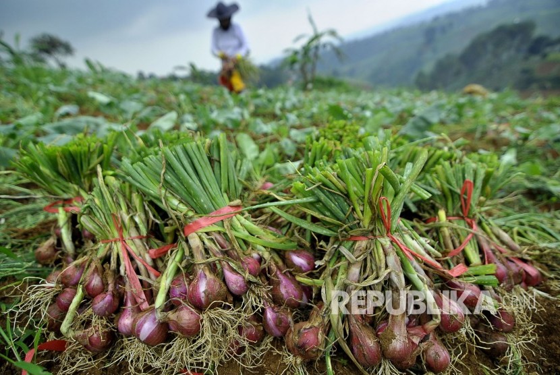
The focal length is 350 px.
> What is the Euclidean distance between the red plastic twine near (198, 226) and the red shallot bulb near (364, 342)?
about 19.1 cm
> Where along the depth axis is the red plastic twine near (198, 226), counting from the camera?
about 35.7 cm
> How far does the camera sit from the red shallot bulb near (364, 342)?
about 31.3 cm
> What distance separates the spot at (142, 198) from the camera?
about 39.9 cm
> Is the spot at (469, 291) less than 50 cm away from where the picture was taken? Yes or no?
yes
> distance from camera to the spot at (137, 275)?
about 35.9 cm
